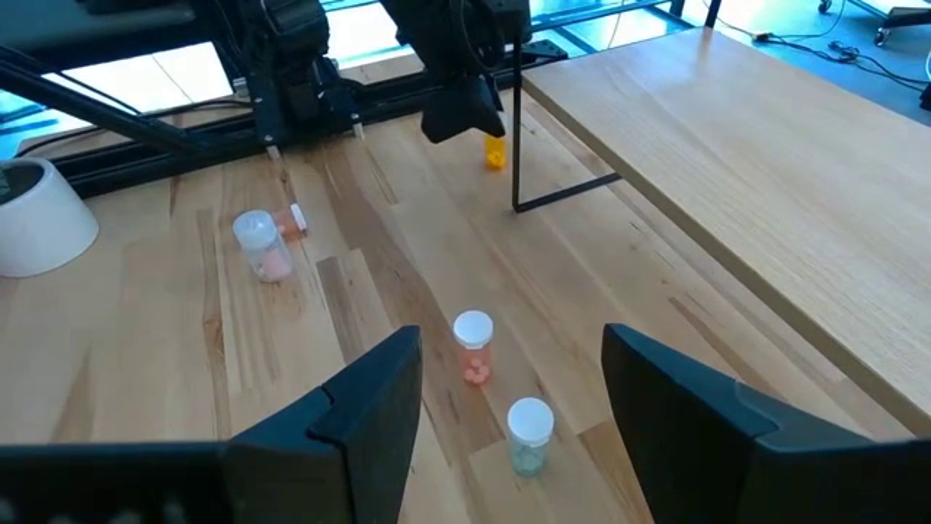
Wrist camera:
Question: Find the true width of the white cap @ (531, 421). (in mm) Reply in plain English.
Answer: Looks like 26 mm.

